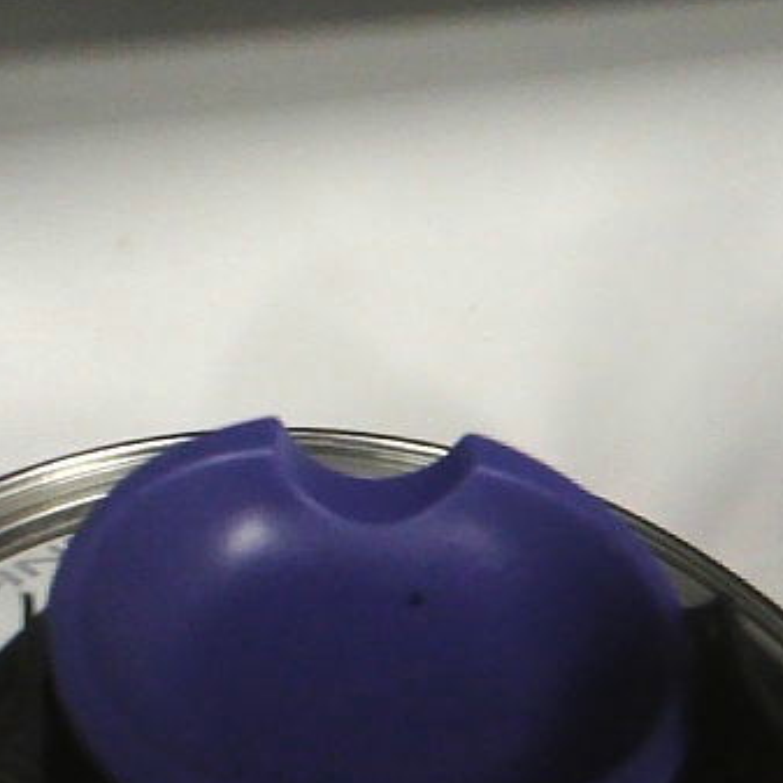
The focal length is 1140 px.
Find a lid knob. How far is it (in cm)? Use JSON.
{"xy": [370, 691], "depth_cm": 11.2}
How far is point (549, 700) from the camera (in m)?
0.111
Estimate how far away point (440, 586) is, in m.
0.121
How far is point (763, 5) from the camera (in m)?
0.344
